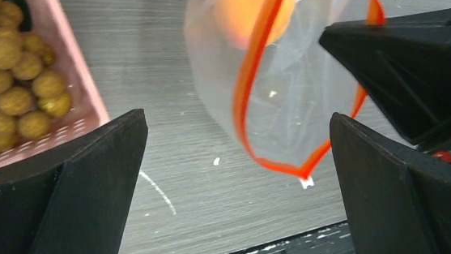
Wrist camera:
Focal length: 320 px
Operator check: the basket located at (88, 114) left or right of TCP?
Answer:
left
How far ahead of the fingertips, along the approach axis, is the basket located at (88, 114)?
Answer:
6.5 centimetres
